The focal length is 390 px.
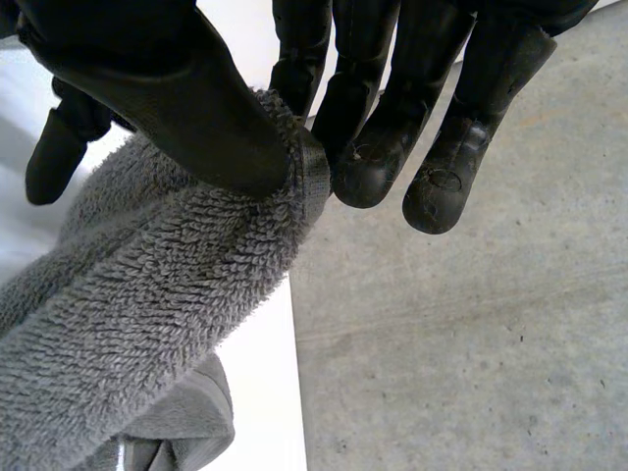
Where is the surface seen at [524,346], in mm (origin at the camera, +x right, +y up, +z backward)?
(368, -197, -660)

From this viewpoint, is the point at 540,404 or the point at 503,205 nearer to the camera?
the point at 540,404

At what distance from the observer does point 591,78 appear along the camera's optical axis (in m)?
0.788

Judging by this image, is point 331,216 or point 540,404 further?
point 331,216

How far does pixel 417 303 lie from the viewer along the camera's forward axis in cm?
75.6

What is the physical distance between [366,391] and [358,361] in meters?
0.056

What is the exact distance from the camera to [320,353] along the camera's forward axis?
2.604 feet

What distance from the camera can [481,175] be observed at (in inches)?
31.64

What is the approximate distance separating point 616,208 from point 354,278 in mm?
495

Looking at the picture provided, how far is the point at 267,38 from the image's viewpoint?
0.802 m

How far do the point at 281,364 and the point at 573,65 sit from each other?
2.847ft

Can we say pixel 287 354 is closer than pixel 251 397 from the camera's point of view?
No

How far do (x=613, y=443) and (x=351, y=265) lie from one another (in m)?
0.512

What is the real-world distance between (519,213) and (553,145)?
161 mm

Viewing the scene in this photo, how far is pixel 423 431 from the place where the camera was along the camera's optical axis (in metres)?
0.670

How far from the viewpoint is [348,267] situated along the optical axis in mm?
841

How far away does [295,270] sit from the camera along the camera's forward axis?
2.914ft

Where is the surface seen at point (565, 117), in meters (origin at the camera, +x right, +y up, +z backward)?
(0.519, 0.234, -0.778)

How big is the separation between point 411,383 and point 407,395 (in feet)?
0.077

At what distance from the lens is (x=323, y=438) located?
2.393 feet

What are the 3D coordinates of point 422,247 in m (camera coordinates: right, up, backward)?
(0.230, -0.032, -0.794)
